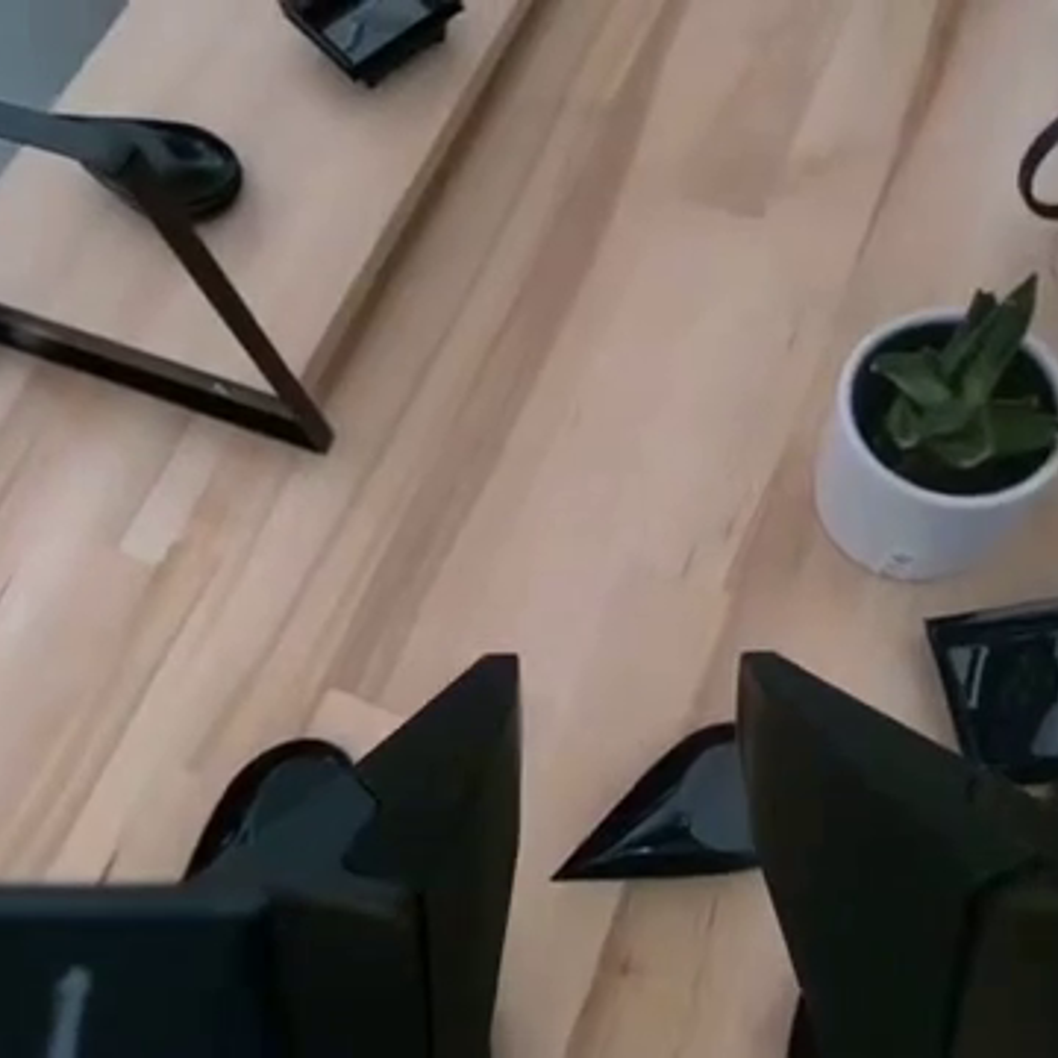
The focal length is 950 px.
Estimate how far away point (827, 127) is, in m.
0.452
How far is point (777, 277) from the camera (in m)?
0.423
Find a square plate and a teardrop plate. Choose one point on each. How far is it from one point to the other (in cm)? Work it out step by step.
Square plate: pixel (1024, 668), depth ≈ 34.0 cm
Teardrop plate: pixel (665, 830), depth ≈ 32.6 cm
Gap across the image ≈ 14.1 cm
Depth gap = 34.0 - 32.6 = 1.4 cm
Total distance = √(gap across the image² + depth gap²) = √(14.1² + 1.4²) = 14.2 cm
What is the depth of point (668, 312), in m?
0.423
